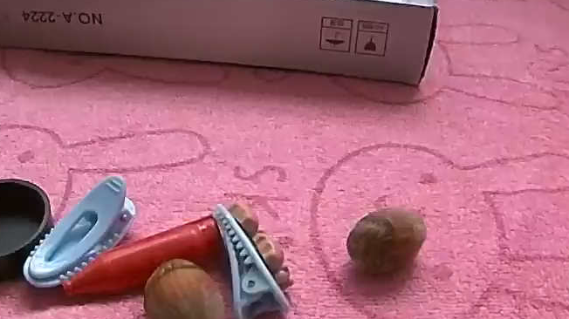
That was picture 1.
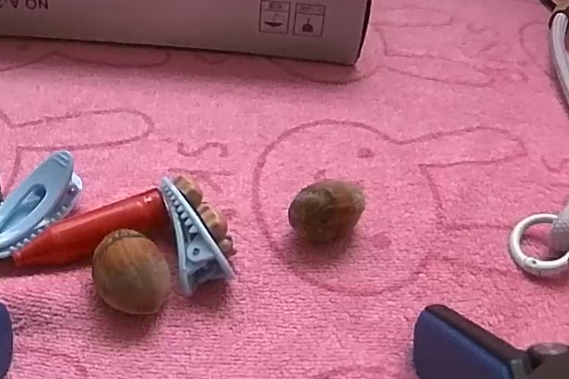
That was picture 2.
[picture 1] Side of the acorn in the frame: right.
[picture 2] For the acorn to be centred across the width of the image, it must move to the right.
